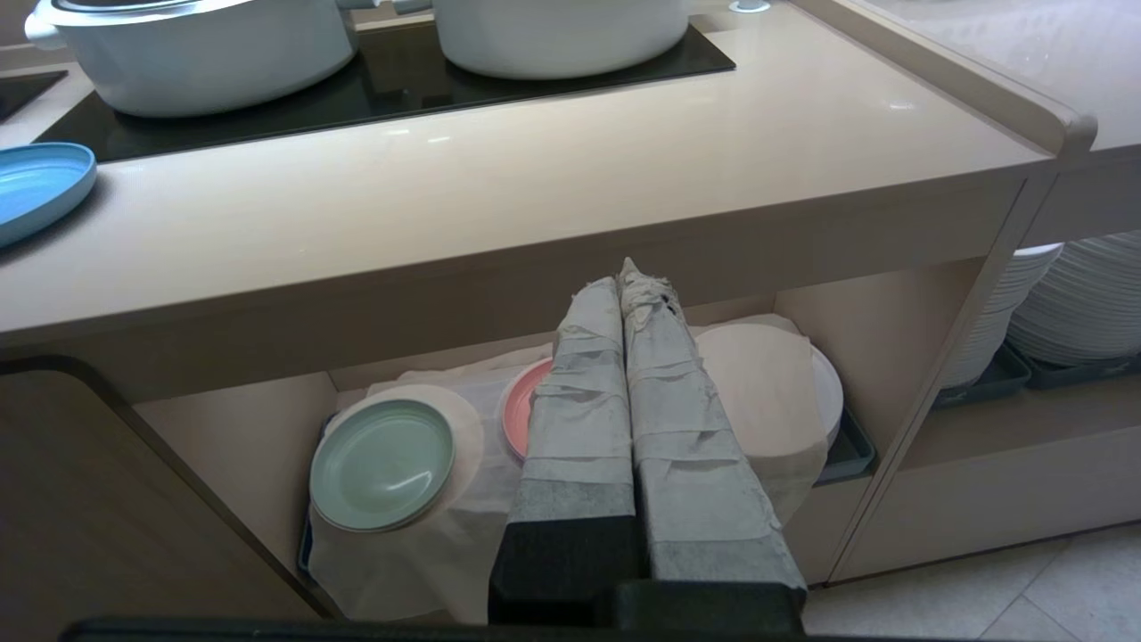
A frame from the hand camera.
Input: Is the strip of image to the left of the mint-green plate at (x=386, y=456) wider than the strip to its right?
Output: No.
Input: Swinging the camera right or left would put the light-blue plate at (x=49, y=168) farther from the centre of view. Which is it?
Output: Right.
